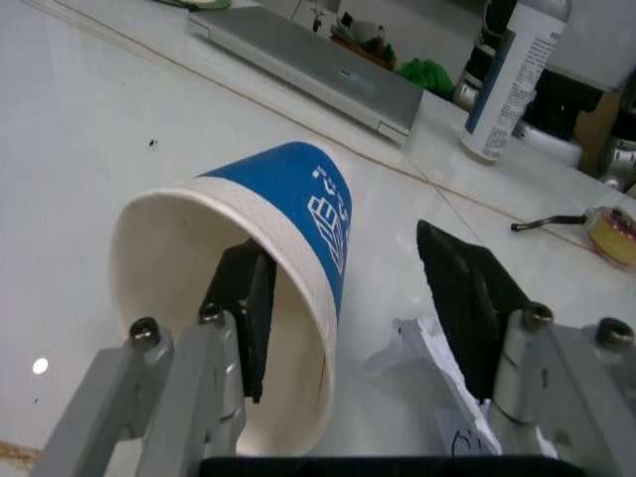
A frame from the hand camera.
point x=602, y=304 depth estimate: 29.1 cm
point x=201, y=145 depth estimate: 26.9 cm
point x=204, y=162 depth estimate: 25.6 cm
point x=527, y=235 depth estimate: 33.1 cm
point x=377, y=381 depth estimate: 17.6 cm
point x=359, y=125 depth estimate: 38.5 cm
